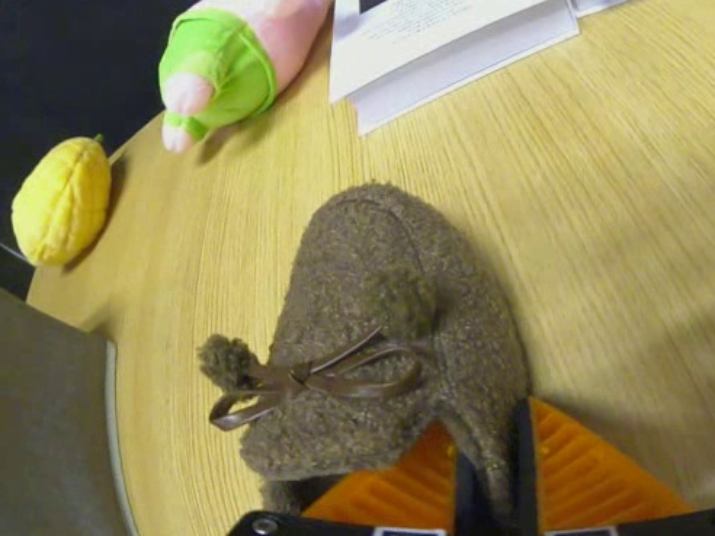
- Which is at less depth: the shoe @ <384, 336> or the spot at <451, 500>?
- The spot at <451, 500>, by the look of it.
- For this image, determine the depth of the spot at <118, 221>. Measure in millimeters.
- Somewhere near 508 mm.
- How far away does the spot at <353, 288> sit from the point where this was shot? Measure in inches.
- Approximately 6.0 in.
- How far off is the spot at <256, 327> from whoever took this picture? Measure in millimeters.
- It's roughly 269 mm from the lens.
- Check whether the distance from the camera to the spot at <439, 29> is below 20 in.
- yes
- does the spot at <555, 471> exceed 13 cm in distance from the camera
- no
